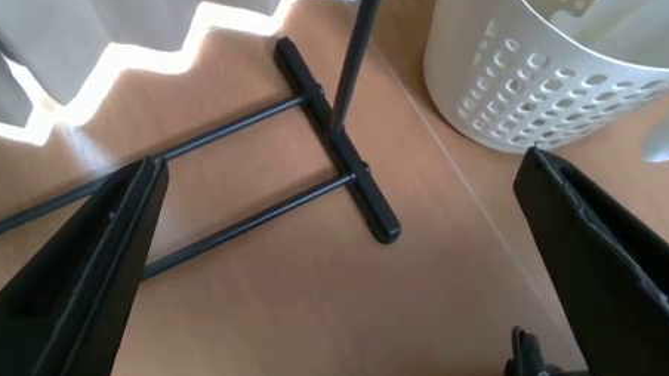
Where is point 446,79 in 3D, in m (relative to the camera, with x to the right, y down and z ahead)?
(0.179, -0.176, 0.794)

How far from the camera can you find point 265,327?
0.723m

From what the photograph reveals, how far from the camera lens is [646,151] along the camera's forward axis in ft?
2.403

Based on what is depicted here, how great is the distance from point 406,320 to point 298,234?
21.3 cm

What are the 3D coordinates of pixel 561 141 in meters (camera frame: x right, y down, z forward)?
(0.359, -0.074, 0.790)

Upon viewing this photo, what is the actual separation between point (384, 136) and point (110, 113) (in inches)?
18.81

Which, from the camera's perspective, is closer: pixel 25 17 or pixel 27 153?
pixel 25 17

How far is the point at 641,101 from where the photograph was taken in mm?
635

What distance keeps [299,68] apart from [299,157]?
16.0 cm

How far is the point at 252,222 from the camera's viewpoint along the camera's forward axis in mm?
761

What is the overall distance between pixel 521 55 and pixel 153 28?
558 mm

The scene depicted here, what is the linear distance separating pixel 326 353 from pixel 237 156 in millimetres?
348

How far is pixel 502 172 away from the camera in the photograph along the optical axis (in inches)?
33.65

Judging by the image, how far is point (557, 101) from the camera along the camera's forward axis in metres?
0.660

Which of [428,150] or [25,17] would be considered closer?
[25,17]

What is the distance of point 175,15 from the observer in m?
0.772

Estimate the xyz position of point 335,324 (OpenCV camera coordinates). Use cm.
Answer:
(0.0, 20.6, 73.5)

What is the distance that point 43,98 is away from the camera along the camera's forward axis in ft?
2.521

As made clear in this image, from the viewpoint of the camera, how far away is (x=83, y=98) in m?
0.814

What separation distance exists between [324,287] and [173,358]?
0.807 ft
